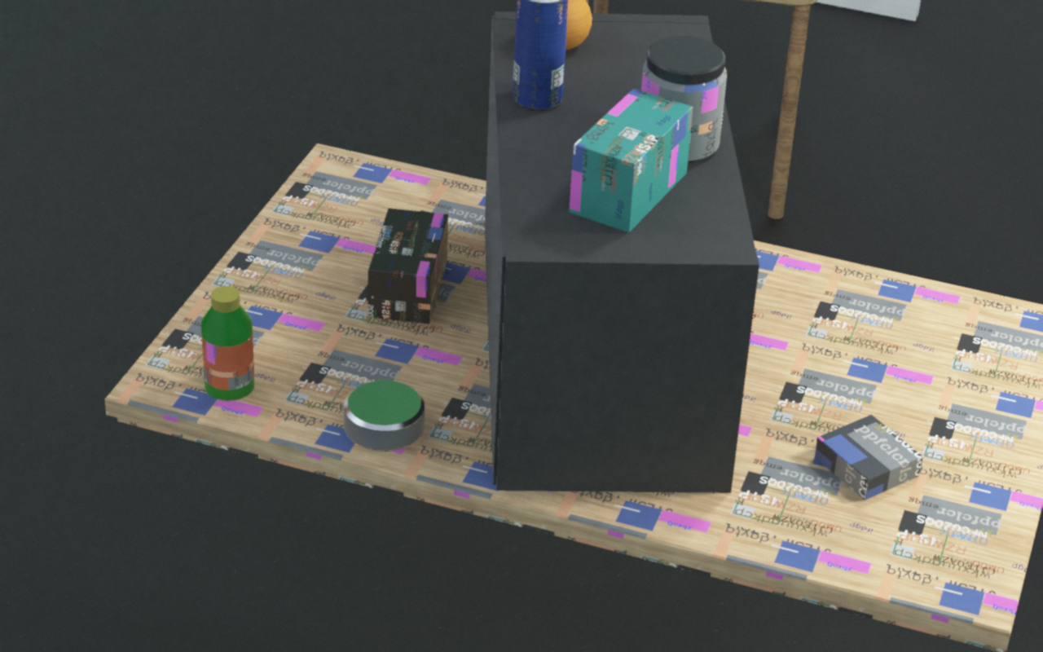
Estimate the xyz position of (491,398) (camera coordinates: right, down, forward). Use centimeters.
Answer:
(-3.2, 7.7, 236.2)

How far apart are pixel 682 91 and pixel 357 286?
0.53m

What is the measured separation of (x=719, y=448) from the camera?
2261mm

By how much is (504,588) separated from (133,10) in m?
1.87

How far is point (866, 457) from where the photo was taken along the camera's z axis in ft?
7.57

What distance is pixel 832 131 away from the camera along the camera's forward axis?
4287mm

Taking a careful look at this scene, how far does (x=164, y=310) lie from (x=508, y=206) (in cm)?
164.7

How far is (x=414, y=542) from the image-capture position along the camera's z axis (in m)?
3.29

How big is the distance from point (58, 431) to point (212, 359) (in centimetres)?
117.8

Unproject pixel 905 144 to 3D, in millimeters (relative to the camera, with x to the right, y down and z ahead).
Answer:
(735, -347, 4259)

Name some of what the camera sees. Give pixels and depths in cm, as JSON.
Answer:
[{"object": "bottle", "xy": [227, 346], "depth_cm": 234.5}]

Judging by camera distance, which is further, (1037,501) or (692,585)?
(692,585)

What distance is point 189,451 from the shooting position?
11.274 ft

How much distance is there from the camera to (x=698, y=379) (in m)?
2.21

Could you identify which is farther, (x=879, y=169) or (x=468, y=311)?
(x=879, y=169)

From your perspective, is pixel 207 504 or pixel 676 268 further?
pixel 207 504

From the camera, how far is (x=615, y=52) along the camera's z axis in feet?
8.05

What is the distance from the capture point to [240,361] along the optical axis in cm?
236.2
